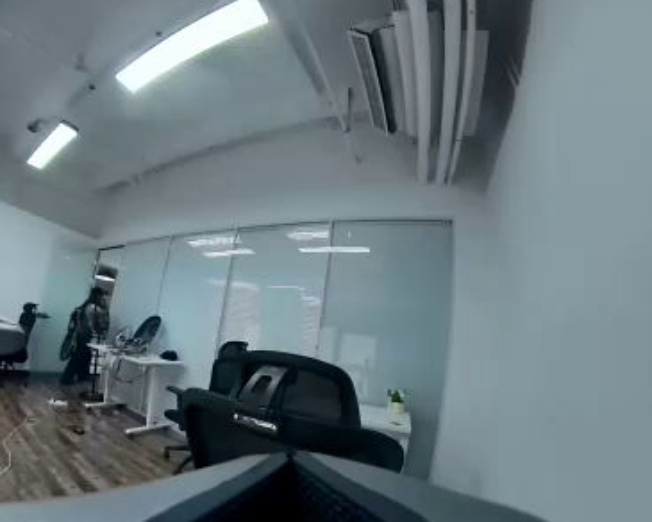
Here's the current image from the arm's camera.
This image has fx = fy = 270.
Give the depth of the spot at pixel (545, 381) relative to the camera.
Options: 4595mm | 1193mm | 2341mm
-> 1193mm
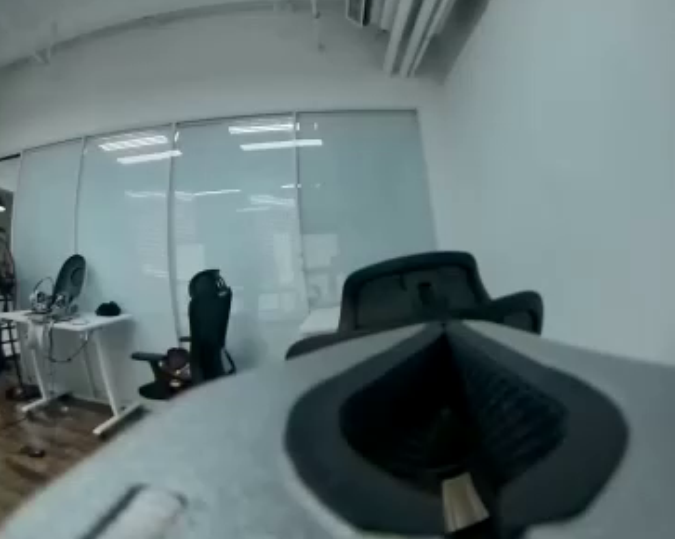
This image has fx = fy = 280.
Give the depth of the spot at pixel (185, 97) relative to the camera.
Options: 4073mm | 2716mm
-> 2716mm
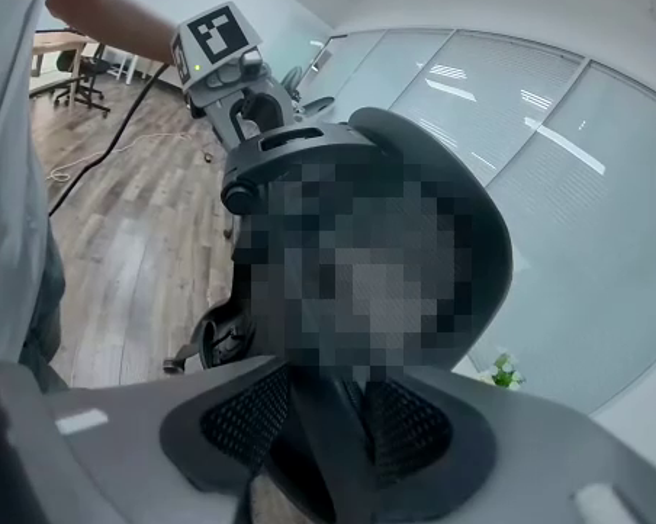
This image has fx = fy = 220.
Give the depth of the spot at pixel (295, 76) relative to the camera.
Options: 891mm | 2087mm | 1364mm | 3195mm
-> 3195mm
